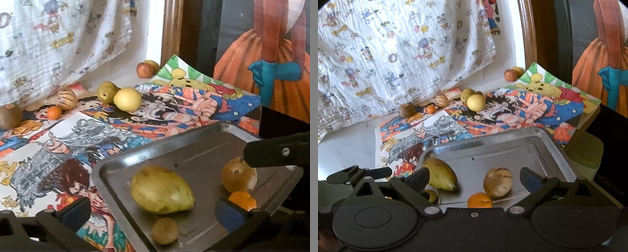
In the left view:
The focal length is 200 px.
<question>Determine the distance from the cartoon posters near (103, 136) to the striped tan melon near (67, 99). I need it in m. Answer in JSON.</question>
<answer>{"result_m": 0.155}</answer>
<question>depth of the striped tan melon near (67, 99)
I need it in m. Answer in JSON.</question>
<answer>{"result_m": 0.425}</answer>
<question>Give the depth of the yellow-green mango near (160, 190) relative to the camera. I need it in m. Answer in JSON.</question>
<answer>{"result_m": 0.189}</answer>
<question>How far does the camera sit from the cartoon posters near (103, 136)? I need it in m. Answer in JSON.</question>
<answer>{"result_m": 0.352}</answer>
